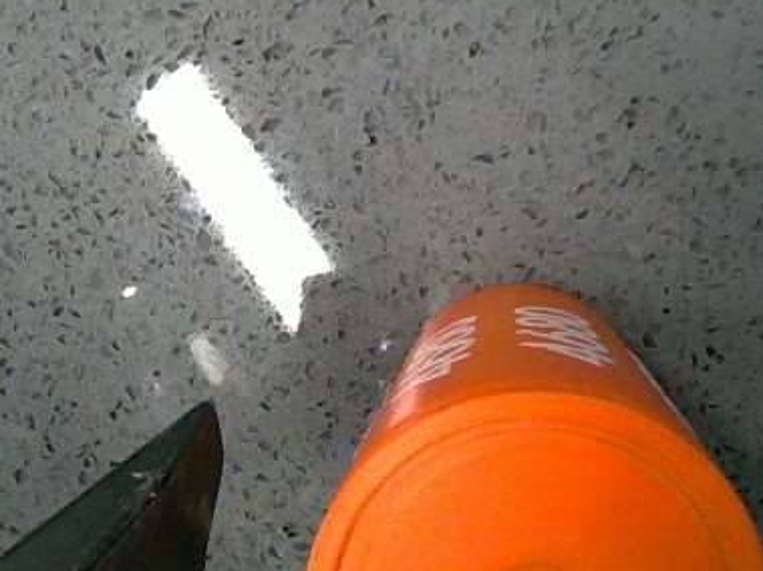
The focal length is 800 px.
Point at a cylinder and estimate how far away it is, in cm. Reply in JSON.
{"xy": [538, 555], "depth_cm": 7.5}
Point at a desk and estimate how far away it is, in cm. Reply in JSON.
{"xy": [631, 57], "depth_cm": 15.1}
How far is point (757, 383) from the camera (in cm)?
15.4
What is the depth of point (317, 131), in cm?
15.2
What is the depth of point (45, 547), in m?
0.07
